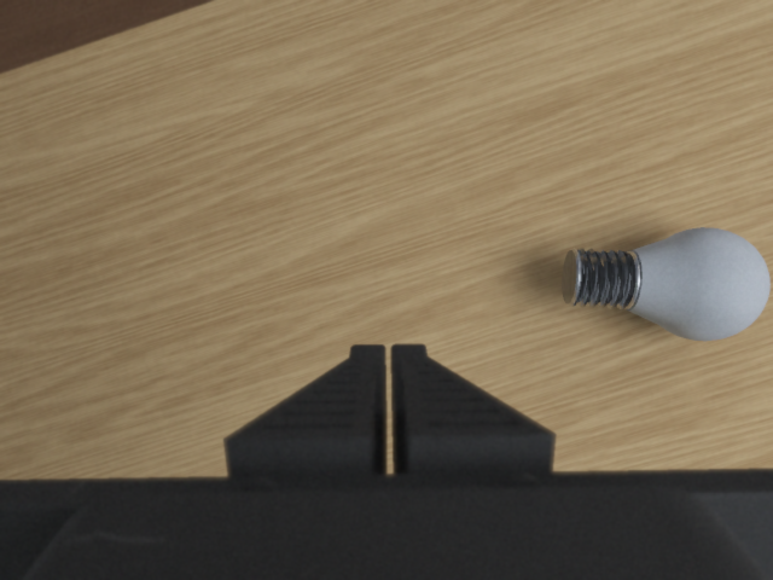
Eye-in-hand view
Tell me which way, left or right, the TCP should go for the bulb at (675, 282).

right

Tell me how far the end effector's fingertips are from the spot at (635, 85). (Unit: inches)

9 in

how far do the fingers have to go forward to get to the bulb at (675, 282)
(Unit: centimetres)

10 cm

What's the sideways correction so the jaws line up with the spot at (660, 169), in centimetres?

right: 13 cm

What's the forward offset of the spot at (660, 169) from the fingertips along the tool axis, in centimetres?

16 cm

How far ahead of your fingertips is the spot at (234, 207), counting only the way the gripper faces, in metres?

0.16 m

